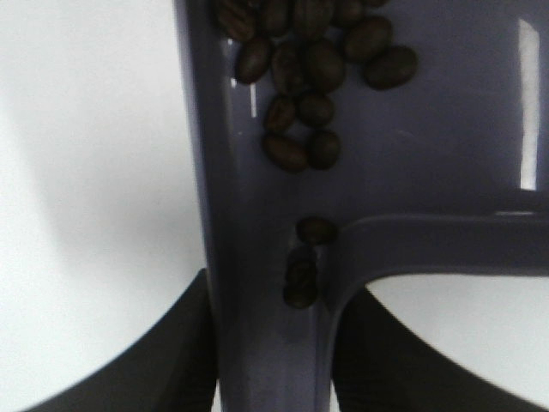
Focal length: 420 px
Pick the nearer of the surface at column 105, row 159 and the coffee beans located at column 317, row 59. Answer in a sentence.
Between the surface at column 105, row 159 and the coffee beans located at column 317, row 59, the one closer to the camera is the coffee beans located at column 317, row 59.
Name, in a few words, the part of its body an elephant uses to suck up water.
Its trunk
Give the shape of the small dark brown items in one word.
Oval
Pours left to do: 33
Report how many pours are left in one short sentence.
There are 33 pours left.
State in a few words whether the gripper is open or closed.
Closed around the narrow spout
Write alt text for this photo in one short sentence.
Dark coffee beans sit in a grey scoop-like container above a pale surface.
